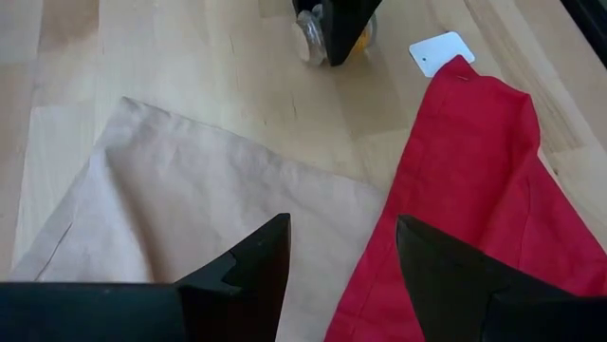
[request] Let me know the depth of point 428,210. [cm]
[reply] 20.5
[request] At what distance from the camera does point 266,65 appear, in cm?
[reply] 25.2
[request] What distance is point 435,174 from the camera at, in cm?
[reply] 21.5
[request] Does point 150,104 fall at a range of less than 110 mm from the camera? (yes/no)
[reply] no
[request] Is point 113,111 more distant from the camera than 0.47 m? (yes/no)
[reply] no
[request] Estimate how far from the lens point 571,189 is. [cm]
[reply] 21.7
